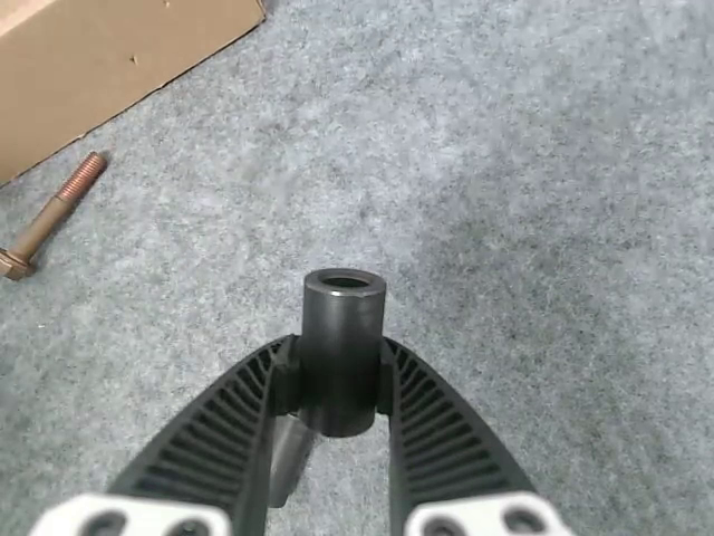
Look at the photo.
the black sleeve at (345,317) → the spot at (244,279) length - 12.4cm.
range to the spot at (341,20) - 25.9cm.
distance from camera to the black sleeve at (345,317) - 11.7cm.
distance camera to the spot at (144,287) - 24.0cm.
distance the spot at (341,20) to the spot at (420,514) - 24.6cm.
foreground pick, the spot at (199,67) vs the spot at (420,514) - The spot at (420,514).
